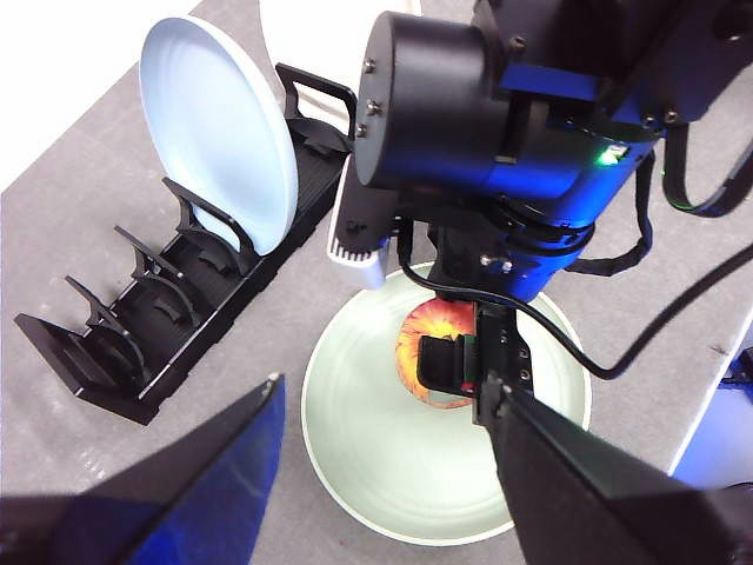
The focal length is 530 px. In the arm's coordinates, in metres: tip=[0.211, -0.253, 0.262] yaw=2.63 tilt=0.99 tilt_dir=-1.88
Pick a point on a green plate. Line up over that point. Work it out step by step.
Green plate: at (366, 472)
Where the gripper would land: (505, 547)
Gap right in the image: about -0.088 m
Gap up in the image: about 0.049 m
Image right, in the arm's axes = (cos(yaw), sin(yaw)) = (cos(2.63), sin(2.63)) = (-0.872, 0.490)
Image up, in the arm's axes = (-sin(yaw), cos(yaw)) = (-0.490, -0.872)
Move = gap right * image right + gap up * image up = -0.088 * (-0.872, 0.490) + 0.049 * (-0.490, -0.872) = (0.053, -0.086) m
New position = tip + move = (0.211, -0.253) + (0.053, -0.086) = (0.264, -0.339) m
Length of the move = sqrt(0.053^2 + (-0.086)^2) = 0.101 m
Lined up before the move (within 0.02 m)? 0.101 >= 0.02, so no
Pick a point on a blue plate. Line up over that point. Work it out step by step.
Blue plate: at (218, 131)
Where the gripper would land: (505, 547)
Gap right in the image: about -0.194 m
Gap up in the image: about 0.323 m
Image right, in the arm's axes = (cos(yaw), sin(yaw)) = (cos(2.63), sin(2.63)) = (-0.872, 0.490)
Image up, in the arm's axes = (-sin(yaw), cos(yaw)) = (-0.490, -0.872)
Move = gap right * image right + gap up * image up = -0.194 * (-0.872, 0.490) + 0.323 * (-0.490, -0.872) = (0.011, -0.377) m
New position = tip + move = (0.211, -0.253) + (0.011, -0.377) = (0.222, -0.630) m
Length of the move = sqrt(0.011^2 + (-0.377)^2) = 0.377 m
Lined up before the move (within 0.02 m)? 0.377 >= 0.02, so no
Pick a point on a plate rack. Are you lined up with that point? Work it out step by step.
Plate rack: at (154, 341)
Where the gripper would land: (505, 547)
Gap right in the image: about -0.286 m
Gap up in the image: about 0.176 m
Image right, in the arm's axes = (cos(yaw), sin(yaw)) = (cos(2.63), sin(2.63)) = (-0.872, 0.490)
Image up, in the arm's axes = (-sin(yaw), cos(yaw)) = (-0.490, -0.872)
Move = gap right * image right + gap up * image up = -0.286 * (-0.872, 0.490) + 0.176 * (-0.490, -0.872) = (0.163, -0.294) m
New position = tip + move = (0.211, -0.253) + (0.163, -0.294) = (0.374, -0.547) m
Length of the move = sqrt(0.163^2 + (-0.294)^2) = 0.336 m
Lined up (within 0.02 m)? 0.336 >= 0.02, so no
